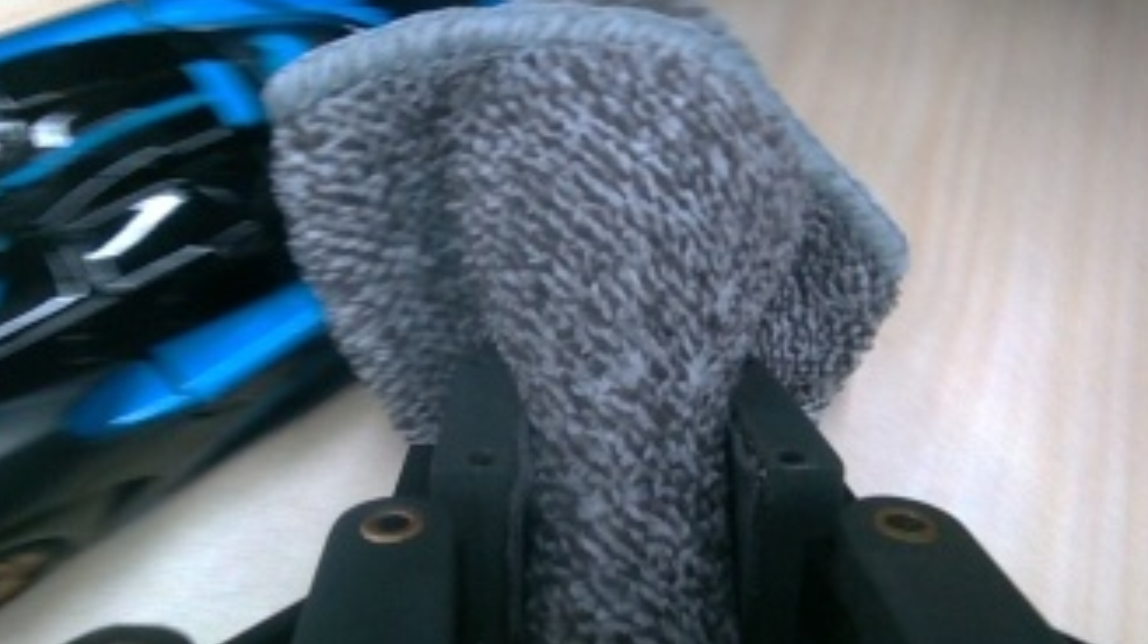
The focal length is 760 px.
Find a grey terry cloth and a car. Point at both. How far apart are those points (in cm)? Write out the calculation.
Grey terry cloth: at (561, 190), depth ~ 7.9 cm
Car: at (61, 323), depth ~ 9.3 cm
Gap in the image plane ~ 6.2 cm
Depth gap = 9.3 - 7.9 = 1.4 cm
Total distance = sqrt(gap in the image plane**2 + depth gap**2) = sqrt(6.2**2 + 1.4**2) = 6.4 cm
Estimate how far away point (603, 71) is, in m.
0.078
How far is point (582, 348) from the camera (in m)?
0.078
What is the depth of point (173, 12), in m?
0.113
